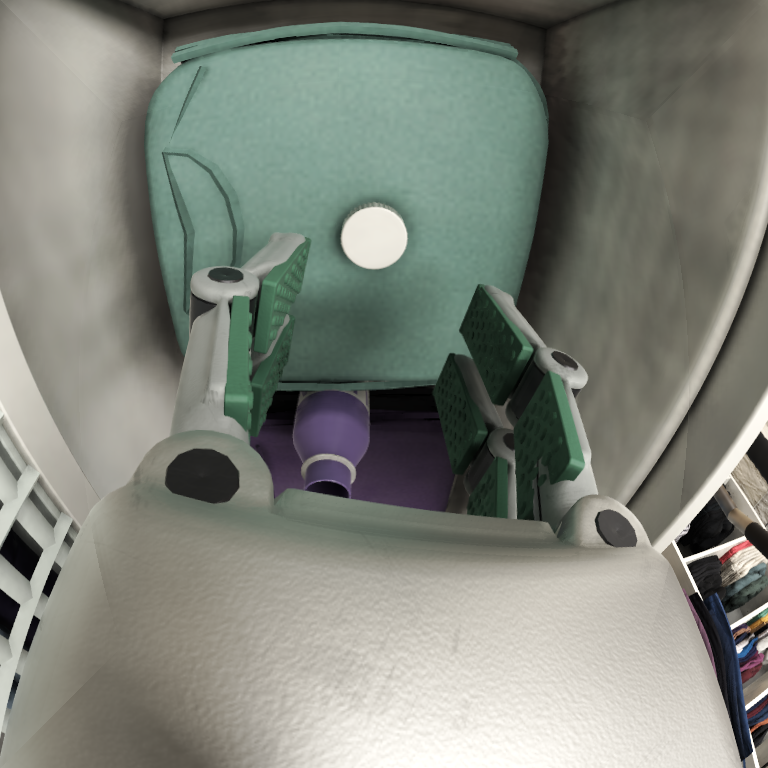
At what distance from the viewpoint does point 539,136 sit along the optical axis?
16.5 cm

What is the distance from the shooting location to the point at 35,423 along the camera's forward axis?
0.085m

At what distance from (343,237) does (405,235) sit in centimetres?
3.1

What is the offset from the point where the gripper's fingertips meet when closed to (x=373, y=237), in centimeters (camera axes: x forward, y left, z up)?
(5.8, 0.3, 6.0)

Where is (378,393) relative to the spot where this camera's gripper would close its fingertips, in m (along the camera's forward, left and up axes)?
(0.217, 0.003, -0.022)

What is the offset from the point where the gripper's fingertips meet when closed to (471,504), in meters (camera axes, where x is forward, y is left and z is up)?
(-0.019, -0.028, -0.049)

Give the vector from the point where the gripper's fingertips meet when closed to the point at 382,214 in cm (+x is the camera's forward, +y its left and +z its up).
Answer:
(5.1, -0.1, 7.0)

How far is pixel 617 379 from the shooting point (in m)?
0.163

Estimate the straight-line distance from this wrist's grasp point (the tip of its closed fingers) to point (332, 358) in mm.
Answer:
122

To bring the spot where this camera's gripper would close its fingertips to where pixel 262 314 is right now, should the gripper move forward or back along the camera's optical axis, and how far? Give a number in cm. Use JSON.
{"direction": "back", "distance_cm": 3.9}

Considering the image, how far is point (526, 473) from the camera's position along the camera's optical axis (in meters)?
0.078

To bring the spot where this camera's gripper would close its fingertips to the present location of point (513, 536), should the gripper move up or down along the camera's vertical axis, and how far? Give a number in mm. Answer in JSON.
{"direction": "down", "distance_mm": 34}

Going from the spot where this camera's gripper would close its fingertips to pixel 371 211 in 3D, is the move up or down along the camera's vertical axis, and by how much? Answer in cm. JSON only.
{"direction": "up", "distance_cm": 7.1}

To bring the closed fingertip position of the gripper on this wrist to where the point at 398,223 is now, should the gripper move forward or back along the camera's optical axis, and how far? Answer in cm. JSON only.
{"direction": "forward", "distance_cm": 5.4}

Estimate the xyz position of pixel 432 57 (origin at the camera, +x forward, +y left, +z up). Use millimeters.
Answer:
(144, -24, 162)

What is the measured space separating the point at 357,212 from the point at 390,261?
3.1cm

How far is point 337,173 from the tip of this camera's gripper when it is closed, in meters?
0.109

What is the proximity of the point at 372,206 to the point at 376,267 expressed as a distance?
0.032 metres

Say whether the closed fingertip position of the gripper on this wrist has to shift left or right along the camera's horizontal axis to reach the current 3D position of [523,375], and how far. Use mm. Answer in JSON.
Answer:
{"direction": "right", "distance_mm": 42}

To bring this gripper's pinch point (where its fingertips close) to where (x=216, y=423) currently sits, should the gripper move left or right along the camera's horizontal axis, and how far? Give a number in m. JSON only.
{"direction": "left", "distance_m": 0.022}
